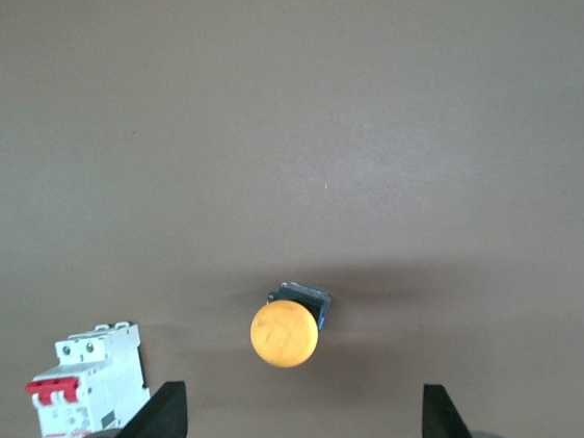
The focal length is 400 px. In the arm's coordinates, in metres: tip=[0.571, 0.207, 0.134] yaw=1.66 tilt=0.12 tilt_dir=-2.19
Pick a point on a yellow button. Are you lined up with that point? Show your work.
Yellow button: pixel (284, 331)
Spot straight below the gripper: (336, 319)
Offset right in the picture: about -0.023 m
Offset up in the picture: about 0.010 m (measured in the arm's xy plane; from this camera angle, the point appears below the landing spot)
Picture right, in the arm's axes = (cos(yaw), sin(yaw)) = (cos(1.66), sin(1.66)) = (-0.089, 0.996)
Picture up, in the arm's axes = (-sin(yaw), cos(yaw)) = (-0.996, -0.089)
Move = offset right * picture right + offset up * picture up = -0.023 * (-0.089, 0.996) + 0.010 * (-0.996, -0.089) = (-0.008, -0.024) m
Target = tip + move = (0.571, 0.207) + (-0.008, -0.024) = (0.563, 0.183) m
Distance to move = sqrt((-0.008)^2 + (-0.024)^2) = 0.025 m
Lined up (within 0.02 m)? 0.025 >= 0.02, so no
